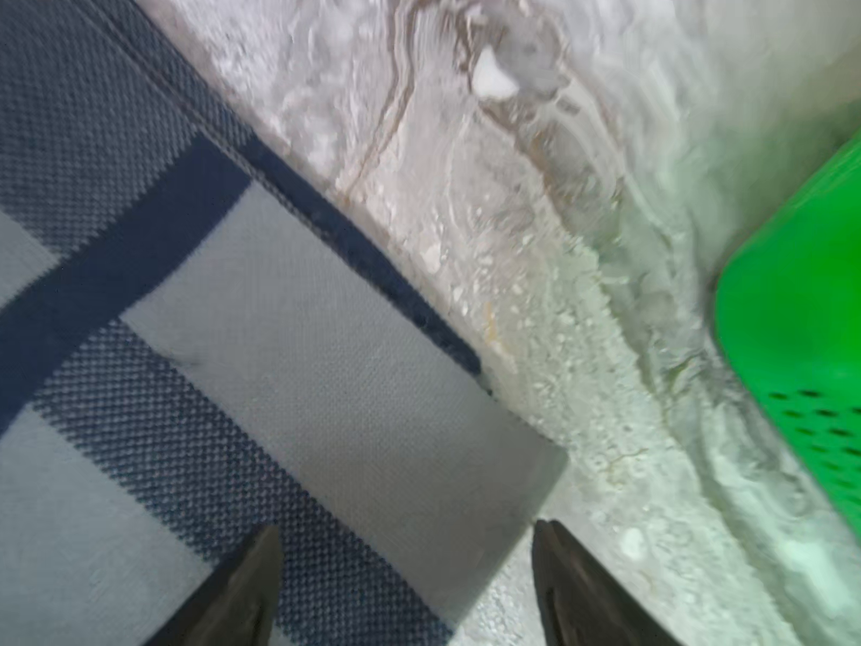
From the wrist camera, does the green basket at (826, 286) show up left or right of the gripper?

right

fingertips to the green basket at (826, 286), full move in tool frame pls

0.120 m to the right, 0.052 m up and 0.035 m forward

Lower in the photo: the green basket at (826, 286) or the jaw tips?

the jaw tips

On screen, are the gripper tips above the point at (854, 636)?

yes

